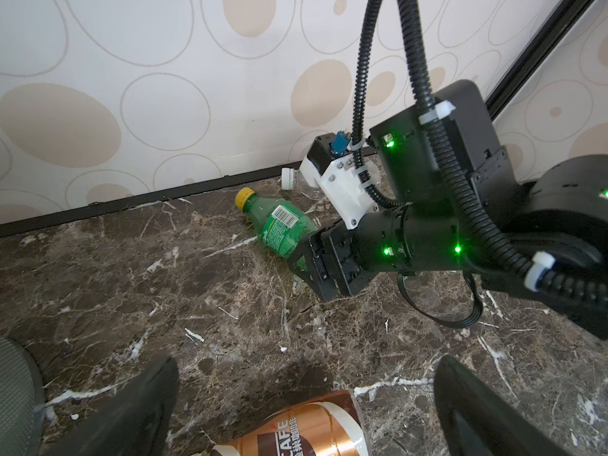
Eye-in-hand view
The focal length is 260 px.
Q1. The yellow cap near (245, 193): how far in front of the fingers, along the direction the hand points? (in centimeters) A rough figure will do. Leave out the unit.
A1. 30

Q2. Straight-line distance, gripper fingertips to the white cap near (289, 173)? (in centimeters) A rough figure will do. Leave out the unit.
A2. 33

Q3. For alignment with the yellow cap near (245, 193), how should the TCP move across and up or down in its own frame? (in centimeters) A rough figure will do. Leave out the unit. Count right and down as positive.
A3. (-8, 4)

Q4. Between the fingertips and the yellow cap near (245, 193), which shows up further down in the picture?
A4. the fingertips

